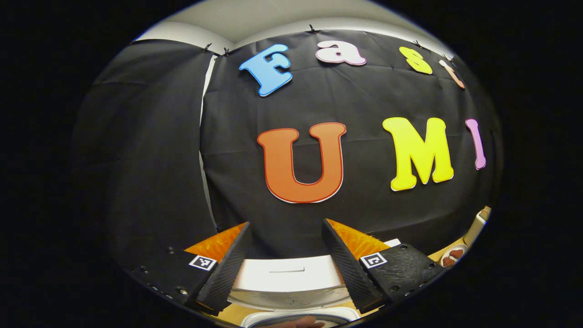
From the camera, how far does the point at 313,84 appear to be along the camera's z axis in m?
0.510

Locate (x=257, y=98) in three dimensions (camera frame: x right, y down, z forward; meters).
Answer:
(-0.150, -0.335, 0.566)

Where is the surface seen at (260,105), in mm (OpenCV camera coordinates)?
(-131, -294, 562)

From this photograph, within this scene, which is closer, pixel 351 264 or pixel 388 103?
pixel 351 264

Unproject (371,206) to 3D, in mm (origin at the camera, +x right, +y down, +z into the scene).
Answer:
(295, 171, 452)

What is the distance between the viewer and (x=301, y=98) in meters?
0.524

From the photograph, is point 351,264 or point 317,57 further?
point 317,57

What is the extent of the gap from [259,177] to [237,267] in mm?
471

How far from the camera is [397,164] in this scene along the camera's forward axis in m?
0.434

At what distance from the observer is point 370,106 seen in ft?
1.512

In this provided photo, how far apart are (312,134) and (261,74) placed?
43.0cm

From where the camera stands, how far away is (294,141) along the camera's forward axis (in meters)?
0.527

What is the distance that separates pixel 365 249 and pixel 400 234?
0.557m

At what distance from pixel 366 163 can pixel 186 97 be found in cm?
81.5

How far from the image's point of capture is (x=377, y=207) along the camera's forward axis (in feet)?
1.461

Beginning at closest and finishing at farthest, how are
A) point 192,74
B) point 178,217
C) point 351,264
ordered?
point 351,264 < point 178,217 < point 192,74

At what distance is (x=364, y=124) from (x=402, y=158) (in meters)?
0.211

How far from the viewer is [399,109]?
1.398ft

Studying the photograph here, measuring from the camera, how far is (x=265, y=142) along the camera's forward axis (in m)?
0.547

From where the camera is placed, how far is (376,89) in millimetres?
445

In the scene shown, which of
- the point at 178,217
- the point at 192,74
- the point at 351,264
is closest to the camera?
the point at 351,264

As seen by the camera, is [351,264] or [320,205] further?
[320,205]

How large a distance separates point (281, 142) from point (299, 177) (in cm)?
16.0
